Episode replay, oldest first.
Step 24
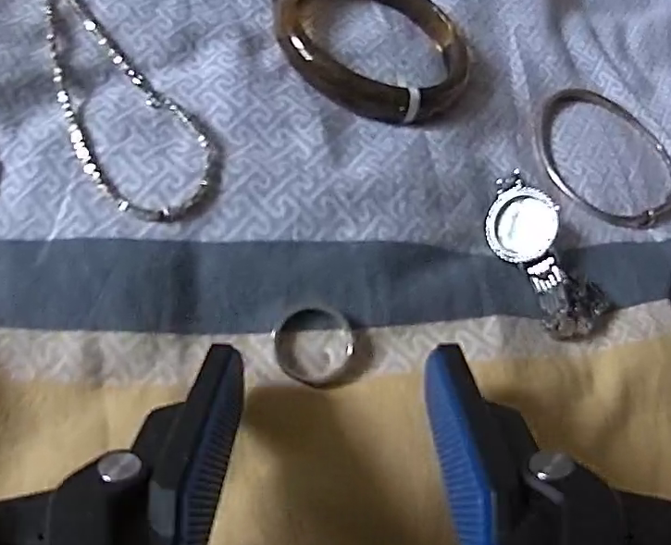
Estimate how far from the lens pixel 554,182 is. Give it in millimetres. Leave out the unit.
189
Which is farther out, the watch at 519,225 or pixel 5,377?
watch at 519,225
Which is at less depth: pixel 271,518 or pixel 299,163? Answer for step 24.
pixel 271,518
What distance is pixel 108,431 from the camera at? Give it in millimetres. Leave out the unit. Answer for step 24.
117
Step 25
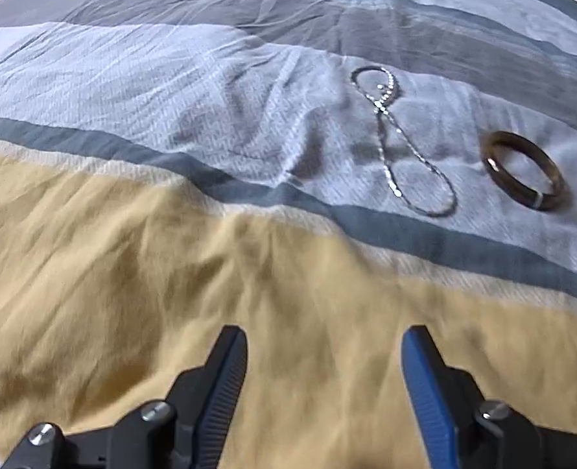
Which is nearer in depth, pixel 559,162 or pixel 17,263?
pixel 17,263
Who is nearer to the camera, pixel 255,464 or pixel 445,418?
pixel 445,418
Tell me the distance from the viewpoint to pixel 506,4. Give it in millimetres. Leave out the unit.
570
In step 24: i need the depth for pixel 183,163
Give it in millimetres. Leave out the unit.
152
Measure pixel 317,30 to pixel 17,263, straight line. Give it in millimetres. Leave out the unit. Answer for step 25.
345
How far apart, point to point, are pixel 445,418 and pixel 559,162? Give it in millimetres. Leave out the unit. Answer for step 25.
295
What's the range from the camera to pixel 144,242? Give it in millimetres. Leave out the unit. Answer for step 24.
140
